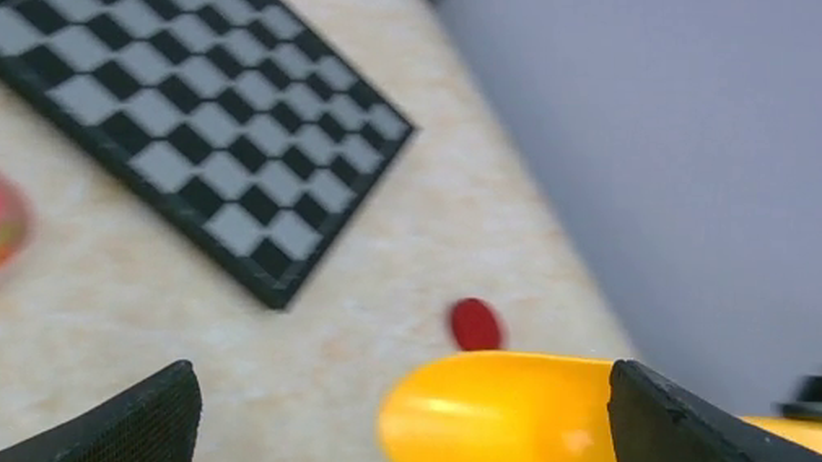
distance, fingertips to the yellow-orange scoop at column 495, row 433:
11.1 cm
